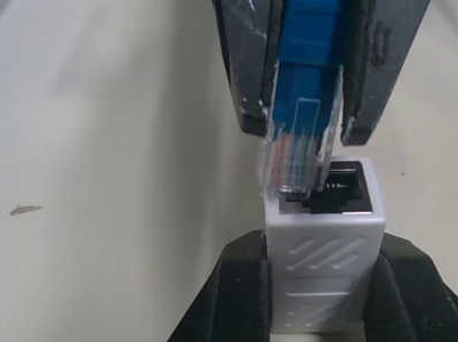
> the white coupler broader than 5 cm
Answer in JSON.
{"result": false}
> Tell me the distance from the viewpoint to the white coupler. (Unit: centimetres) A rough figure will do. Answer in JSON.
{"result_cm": 8}
